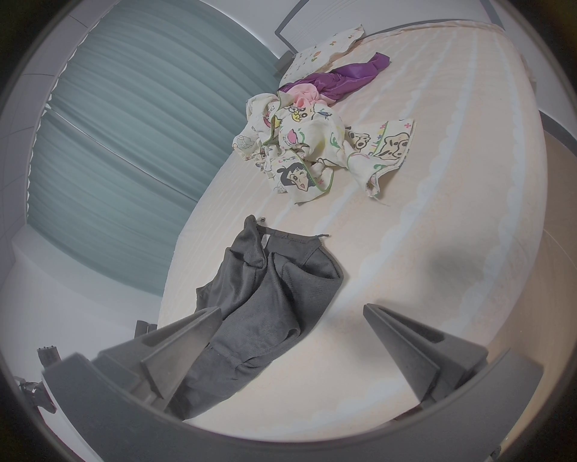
The camera sees pixel [236, 358] at a depth of 146 millimetres.
The z-distance from the camera to pixel [271, 207] is 271 millimetres.
From the viewpoint of this photo, pixel [256, 294] is 177 millimetres away.
Between pixel [330, 164] and pixel [255, 170], the nearer to the camera turns out to be pixel [330, 164].
Seen from the camera, pixel [323, 346] lies at a depth of 111 millimetres.
The distance between the lens and pixel [268, 196] is 300 millimetres.
A straight line from pixel [323, 346] to pixel [236, 358] would be 111 millimetres long.
